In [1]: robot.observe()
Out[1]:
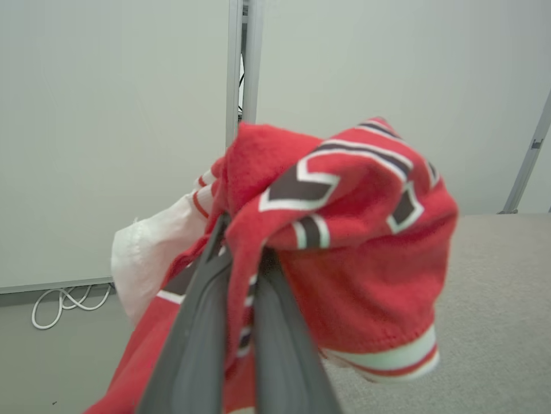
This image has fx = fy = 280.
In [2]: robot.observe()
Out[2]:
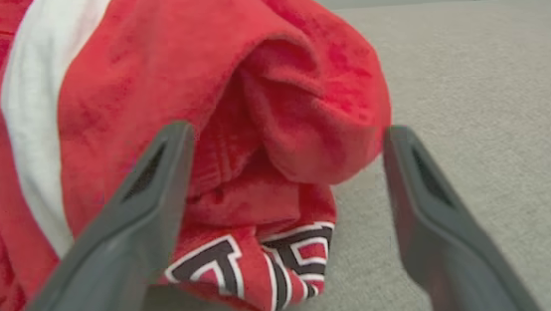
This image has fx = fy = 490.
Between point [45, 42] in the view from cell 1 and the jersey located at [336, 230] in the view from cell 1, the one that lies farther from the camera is point [45, 42] in the view from cell 1.
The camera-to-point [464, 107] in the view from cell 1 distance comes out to 0.898 m.
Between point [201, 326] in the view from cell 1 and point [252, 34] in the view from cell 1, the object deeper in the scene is point [252, 34] in the view from cell 1.
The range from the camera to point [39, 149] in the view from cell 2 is 0.148 m.
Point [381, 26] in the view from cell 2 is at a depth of 0.466 m.
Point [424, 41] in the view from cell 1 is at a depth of 0.766 m.
